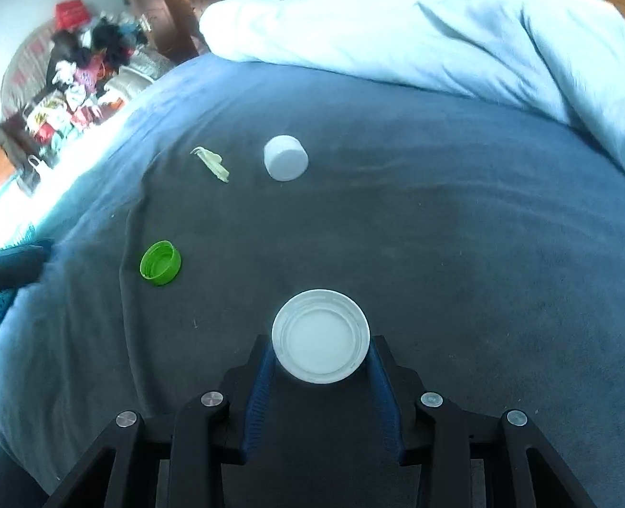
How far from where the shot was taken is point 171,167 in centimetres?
28.2

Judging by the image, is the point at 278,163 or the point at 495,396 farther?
the point at 278,163

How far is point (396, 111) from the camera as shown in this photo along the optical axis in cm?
25.0

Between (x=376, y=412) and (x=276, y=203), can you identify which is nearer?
(x=376, y=412)

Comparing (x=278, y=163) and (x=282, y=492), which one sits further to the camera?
(x=278, y=163)

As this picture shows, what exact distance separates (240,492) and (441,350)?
10.2 centimetres

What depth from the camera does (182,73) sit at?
2.670ft

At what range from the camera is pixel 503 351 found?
0.100 m

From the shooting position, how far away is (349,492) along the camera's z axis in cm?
8.1

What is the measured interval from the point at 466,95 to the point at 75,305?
423mm

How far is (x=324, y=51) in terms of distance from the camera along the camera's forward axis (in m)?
0.393

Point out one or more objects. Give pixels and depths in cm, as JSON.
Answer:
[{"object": "bed", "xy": [490, 234], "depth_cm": 13.9}]

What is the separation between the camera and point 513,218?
0.464ft

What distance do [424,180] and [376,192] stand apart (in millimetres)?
34

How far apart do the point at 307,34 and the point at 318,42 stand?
56mm

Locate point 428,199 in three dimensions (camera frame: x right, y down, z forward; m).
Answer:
(0.070, -0.033, 0.166)

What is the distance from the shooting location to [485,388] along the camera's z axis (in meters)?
0.092

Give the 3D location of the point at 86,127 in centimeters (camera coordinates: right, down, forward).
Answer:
(-121.3, -69.4, 112.5)
